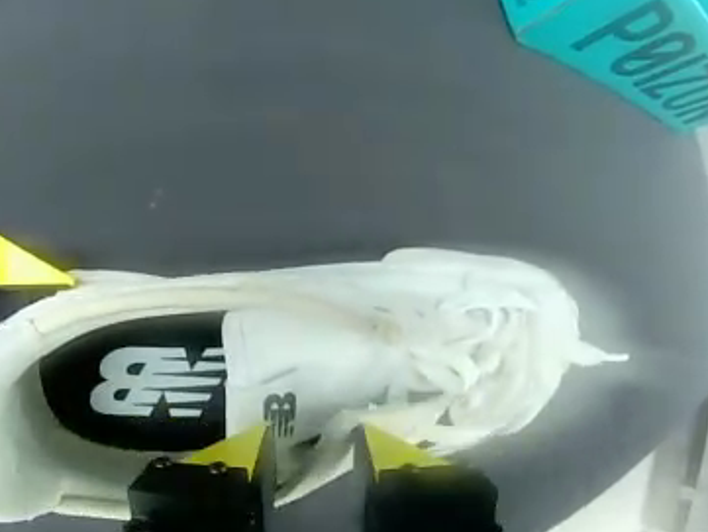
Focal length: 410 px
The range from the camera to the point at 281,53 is 21.1 centimetres.
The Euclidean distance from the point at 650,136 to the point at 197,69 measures 49.5 centimetres.
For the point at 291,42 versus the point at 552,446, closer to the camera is the point at 291,42.
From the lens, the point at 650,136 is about 39.5 centimetres away.
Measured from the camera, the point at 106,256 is 16.8 centimetres away.
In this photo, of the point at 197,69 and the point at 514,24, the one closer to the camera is the point at 197,69.
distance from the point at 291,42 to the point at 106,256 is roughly 15.5 centimetres
